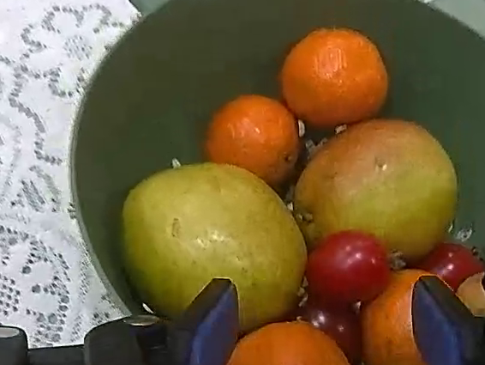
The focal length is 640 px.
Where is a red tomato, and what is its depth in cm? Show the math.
Position in the image: (346, 270)
Edge pixels: (306, 268), (390, 268)
Size in the image = 390 − 306 = 84 px
Physical size ≈ 3.1 cm
Depth = focal length × physical size ÷ size in the image = 640 × 3.1 ÷ 84 = 23.6 cm
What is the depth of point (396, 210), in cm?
24.5
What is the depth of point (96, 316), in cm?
23.7
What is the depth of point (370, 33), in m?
0.289
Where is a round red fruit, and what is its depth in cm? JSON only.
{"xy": [332, 316], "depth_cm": 23.2}
